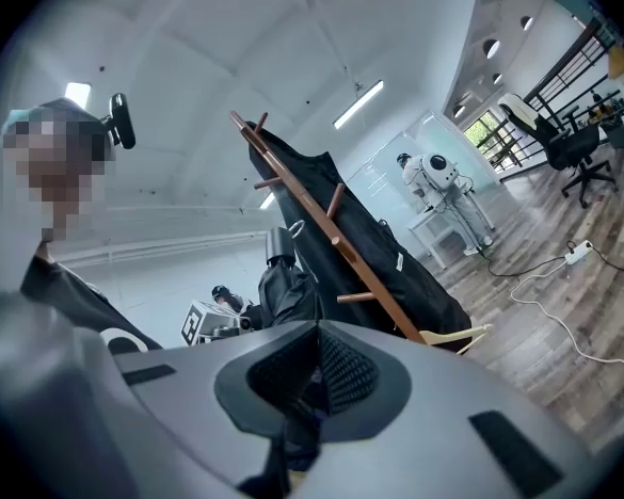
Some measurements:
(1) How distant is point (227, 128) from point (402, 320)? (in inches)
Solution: 136.0
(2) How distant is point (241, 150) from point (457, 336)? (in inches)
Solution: 150.9
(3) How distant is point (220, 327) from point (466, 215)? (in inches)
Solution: 107.6
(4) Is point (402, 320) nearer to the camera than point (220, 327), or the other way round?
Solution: point (220, 327)
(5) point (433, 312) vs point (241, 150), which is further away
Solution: point (241, 150)
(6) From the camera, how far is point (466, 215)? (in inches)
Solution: 64.5
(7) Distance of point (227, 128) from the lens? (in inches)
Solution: 89.3
